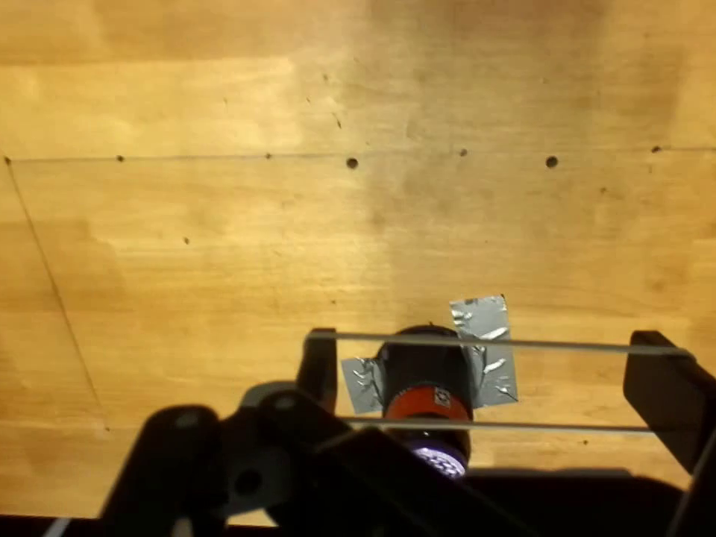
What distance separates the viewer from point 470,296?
489 millimetres

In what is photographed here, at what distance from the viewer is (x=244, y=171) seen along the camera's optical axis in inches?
18.09

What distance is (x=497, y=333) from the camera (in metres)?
0.501

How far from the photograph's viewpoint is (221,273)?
50.8 centimetres

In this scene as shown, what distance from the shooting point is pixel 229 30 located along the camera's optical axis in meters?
0.410

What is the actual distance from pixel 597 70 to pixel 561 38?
35 millimetres

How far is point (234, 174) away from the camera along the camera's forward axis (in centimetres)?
46.1

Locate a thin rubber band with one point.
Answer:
[558, 346]

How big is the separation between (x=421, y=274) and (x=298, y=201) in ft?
0.406

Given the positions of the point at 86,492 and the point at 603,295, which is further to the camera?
the point at 86,492

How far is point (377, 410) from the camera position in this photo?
0.563 meters

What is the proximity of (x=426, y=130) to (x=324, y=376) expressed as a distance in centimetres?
33.0

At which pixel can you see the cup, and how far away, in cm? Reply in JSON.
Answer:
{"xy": [429, 382], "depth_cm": 45.0}

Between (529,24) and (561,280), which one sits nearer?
(529,24)

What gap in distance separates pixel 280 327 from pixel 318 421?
1.397ft

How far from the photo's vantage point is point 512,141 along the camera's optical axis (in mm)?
420

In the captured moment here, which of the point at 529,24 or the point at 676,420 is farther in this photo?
the point at 529,24

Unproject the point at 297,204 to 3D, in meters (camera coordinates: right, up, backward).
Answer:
(-0.051, 0.054, -0.467)

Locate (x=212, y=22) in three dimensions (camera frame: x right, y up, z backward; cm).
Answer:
(-10.7, 18.1, -40.9)
